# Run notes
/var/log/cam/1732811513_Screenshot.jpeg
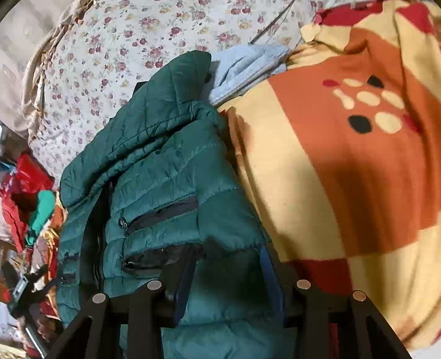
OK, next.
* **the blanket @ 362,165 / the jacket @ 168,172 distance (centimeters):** 19.2
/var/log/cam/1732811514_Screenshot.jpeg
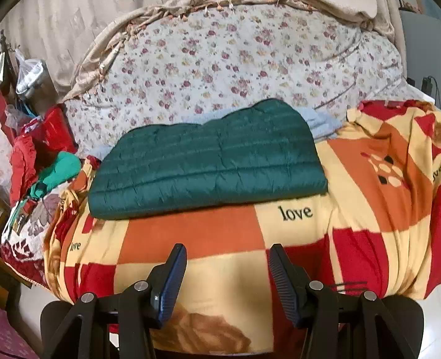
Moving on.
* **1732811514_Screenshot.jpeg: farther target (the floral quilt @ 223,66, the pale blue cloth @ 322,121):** floral quilt
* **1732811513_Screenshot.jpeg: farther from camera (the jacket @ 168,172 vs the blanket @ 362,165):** jacket
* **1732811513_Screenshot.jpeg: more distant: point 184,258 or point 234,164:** point 234,164
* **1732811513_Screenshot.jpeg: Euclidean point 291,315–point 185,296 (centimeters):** 5.0
